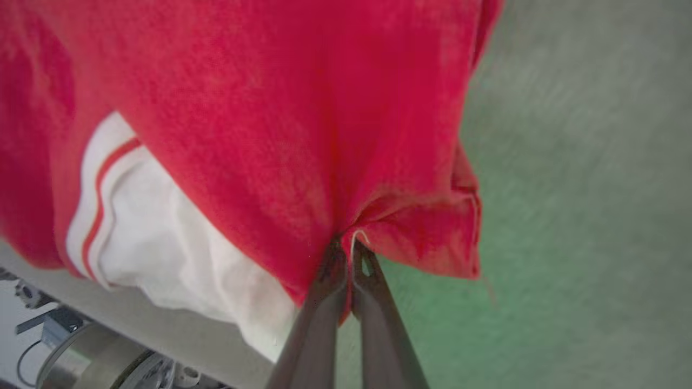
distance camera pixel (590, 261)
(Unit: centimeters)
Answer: 8.8 centimeters
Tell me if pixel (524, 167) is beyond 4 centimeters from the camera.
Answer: yes
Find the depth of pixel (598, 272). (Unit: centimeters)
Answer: 8.9 centimeters
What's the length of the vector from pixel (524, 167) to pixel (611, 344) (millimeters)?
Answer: 84 millimeters
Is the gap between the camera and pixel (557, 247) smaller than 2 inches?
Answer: no
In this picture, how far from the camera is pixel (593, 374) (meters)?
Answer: 0.104 meters
